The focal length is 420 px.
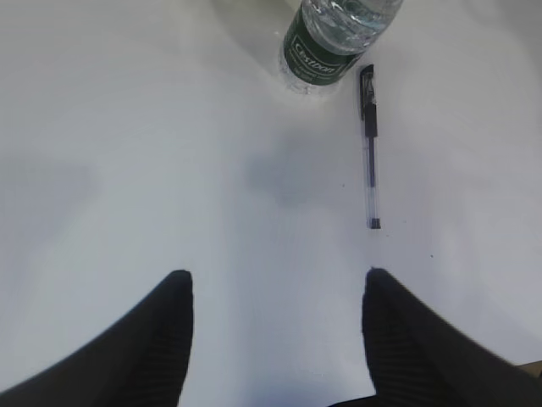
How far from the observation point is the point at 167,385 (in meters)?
0.095

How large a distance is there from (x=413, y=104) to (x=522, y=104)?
120 millimetres

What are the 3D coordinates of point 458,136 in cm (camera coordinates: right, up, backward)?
(18.0, 5.0, -40.2)

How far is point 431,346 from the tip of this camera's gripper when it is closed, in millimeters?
50

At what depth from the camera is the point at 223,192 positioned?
34.8cm

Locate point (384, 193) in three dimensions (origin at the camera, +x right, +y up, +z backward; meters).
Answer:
(0.103, -0.004, -0.378)

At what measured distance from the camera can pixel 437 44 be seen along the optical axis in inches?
16.25

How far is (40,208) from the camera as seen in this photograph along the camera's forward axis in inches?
12.49

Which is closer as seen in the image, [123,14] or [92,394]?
[92,394]

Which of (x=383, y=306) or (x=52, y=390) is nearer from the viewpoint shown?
(x=52, y=390)

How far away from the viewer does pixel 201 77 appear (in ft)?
1.177

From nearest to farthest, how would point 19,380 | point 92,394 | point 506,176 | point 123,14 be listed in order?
1. point 92,394
2. point 19,380
3. point 123,14
4. point 506,176

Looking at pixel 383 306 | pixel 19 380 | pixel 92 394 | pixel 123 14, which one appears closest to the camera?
pixel 92 394

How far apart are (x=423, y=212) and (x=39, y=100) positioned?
33.7cm

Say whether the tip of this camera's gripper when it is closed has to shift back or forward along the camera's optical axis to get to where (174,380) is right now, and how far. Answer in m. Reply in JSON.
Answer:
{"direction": "back", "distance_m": 0.019}

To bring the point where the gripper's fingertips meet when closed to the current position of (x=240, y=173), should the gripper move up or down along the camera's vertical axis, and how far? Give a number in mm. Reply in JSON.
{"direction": "up", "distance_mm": 45}

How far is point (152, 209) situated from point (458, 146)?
288 mm

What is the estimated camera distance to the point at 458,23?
42.2cm

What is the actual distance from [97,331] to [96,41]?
0.230 m

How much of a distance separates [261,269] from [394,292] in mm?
249

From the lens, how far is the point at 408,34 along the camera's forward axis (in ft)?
1.337

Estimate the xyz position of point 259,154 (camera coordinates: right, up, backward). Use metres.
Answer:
(-0.010, 0.030, -0.359)

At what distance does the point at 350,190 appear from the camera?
1.219ft

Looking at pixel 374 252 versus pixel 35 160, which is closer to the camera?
pixel 35 160

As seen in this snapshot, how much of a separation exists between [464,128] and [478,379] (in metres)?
0.381

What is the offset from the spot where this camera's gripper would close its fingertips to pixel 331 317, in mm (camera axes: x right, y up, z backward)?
(49, -76, -230)

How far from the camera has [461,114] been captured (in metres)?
0.407
